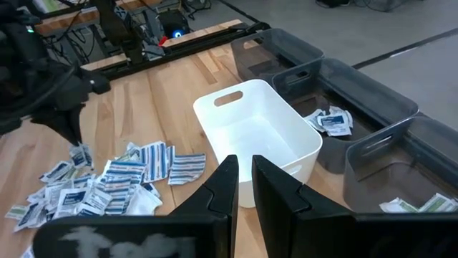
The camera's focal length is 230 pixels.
* **the blue-striped packet at pixel (188, 165) distance to camera:** 0.40 m
* **width (the blue-striped packet at pixel (188, 165)):** 0.06 m
